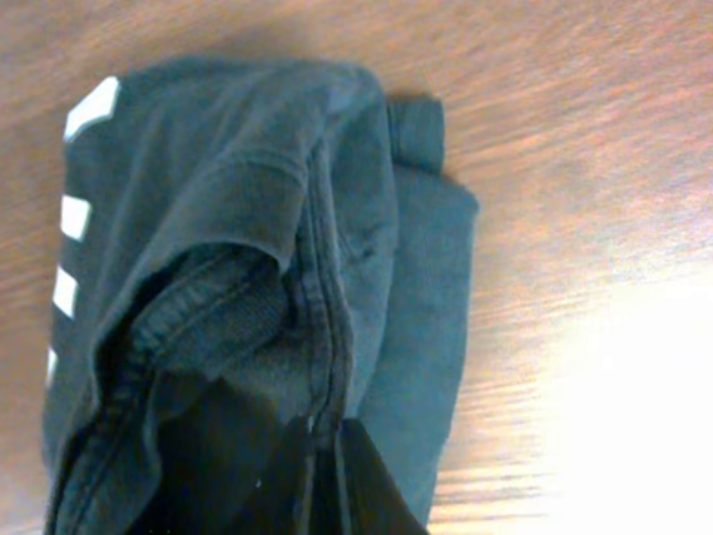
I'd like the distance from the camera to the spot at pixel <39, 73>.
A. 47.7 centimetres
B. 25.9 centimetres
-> B.
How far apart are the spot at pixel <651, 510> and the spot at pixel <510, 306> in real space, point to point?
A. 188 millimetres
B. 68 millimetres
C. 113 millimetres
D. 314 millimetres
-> C.
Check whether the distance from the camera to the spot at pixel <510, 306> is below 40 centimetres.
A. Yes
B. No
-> A.
